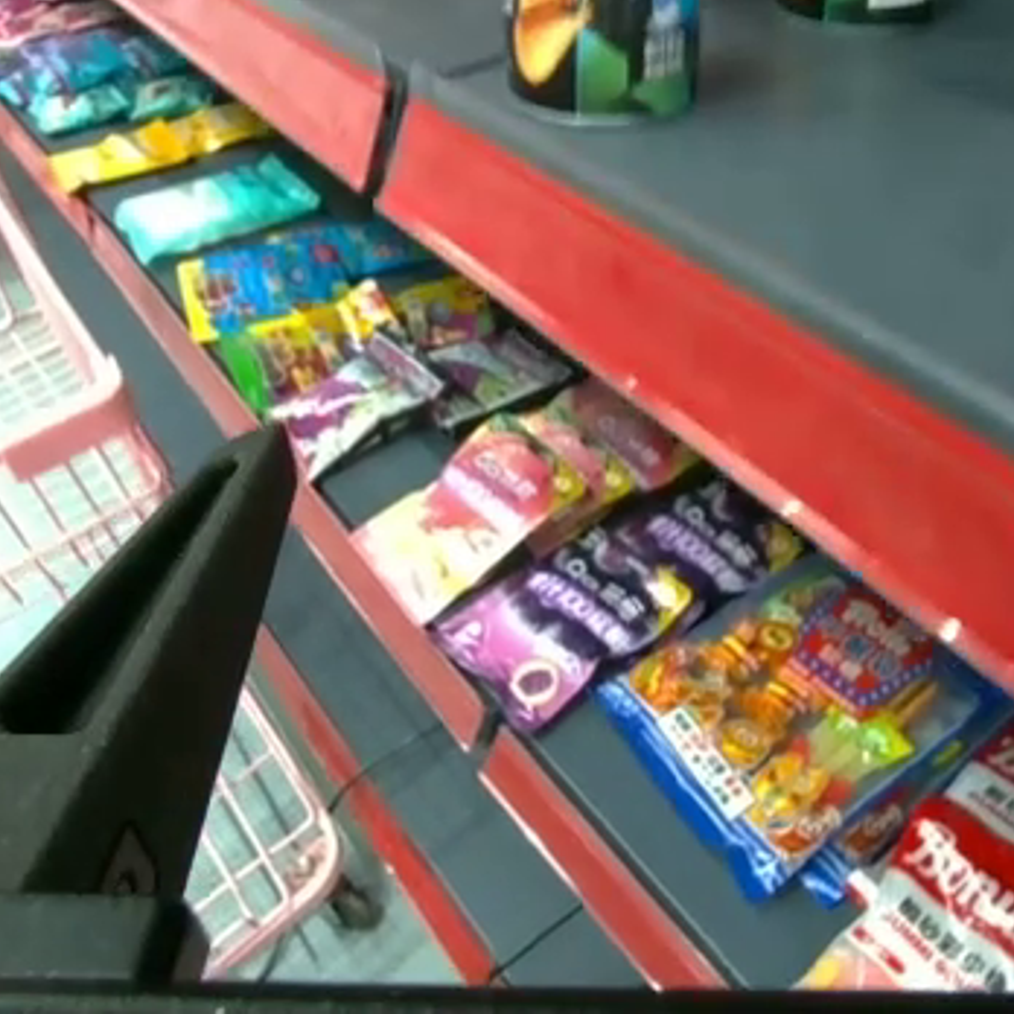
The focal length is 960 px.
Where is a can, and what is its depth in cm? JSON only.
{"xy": [598, 18], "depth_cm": 27.8}
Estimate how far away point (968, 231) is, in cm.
26.6
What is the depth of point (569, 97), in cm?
29.6
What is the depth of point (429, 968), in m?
1.01
